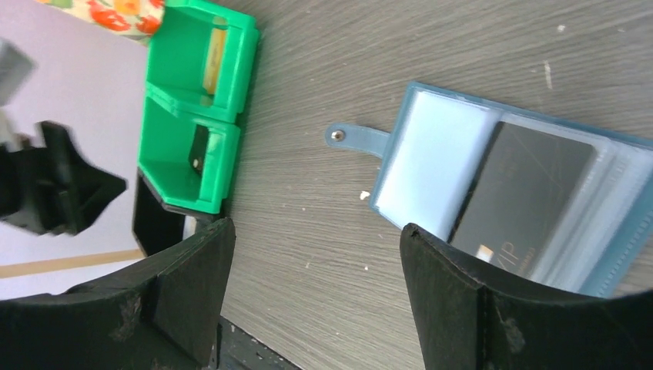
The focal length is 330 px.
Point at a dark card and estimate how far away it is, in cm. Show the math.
Location: (534, 166)
Edge pixels: (476, 175), (563, 214)
Size in the image = √((563 − 476)² + (214 − 175)²) = 95 px
True size ≈ 4.9 cm
Distance = focal length × true size ÷ size in the image = 330 × 4.9 ÷ 95 = 17.0 cm
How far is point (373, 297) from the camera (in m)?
0.284
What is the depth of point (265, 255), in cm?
40.5
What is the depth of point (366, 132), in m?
0.271
